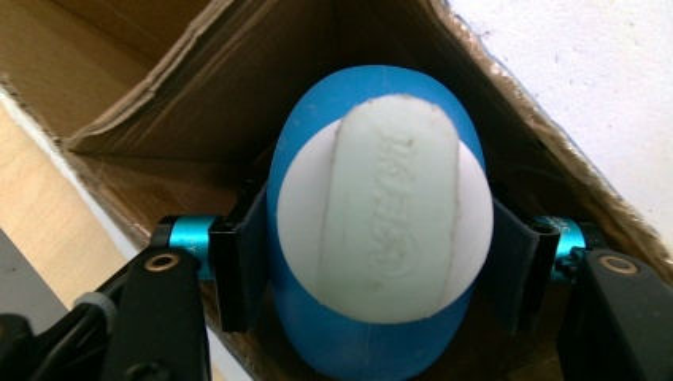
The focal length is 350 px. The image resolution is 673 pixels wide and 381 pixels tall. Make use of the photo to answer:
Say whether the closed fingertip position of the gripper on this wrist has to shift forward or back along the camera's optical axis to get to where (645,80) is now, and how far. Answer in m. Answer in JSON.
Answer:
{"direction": "forward", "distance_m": 0.116}

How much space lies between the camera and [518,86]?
0.261 ft

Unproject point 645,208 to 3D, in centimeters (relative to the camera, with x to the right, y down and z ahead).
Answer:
(20.8, 1.2, 23.1)

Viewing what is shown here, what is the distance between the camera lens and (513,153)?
0.091 meters

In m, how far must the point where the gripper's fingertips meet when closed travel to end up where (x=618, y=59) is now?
0.236

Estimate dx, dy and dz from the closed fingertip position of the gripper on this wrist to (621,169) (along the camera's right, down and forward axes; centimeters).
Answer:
(18.4, -2.2, 11.8)

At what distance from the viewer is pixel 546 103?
0.236m

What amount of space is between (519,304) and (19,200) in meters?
0.381

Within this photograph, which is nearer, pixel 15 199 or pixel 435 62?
pixel 435 62

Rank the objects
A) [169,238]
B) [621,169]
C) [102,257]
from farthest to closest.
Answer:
[102,257], [621,169], [169,238]

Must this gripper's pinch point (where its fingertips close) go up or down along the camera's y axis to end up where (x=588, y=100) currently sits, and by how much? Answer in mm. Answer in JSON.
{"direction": "up", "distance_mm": 69}

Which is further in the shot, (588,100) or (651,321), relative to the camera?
(588,100)

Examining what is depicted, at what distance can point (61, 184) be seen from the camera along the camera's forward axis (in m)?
0.291

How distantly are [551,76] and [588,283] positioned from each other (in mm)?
218

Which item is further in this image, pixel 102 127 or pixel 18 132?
pixel 18 132

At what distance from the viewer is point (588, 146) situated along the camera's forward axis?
9.20 inches

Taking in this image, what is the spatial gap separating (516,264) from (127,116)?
0.107 m

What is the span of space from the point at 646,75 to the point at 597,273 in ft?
0.808

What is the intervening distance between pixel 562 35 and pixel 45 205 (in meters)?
0.425

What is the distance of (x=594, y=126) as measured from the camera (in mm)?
233

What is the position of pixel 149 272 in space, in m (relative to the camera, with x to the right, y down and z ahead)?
(-0.036, 0.016, 0.066)

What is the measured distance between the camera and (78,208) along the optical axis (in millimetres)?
290

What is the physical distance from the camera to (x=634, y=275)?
0.065 meters

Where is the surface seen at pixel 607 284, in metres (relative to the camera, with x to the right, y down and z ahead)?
(0.049, 0.017, 0.063)

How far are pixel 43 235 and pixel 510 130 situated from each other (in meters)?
0.363

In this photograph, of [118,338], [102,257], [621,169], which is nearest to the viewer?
[118,338]

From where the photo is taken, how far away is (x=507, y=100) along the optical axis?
8.1 cm
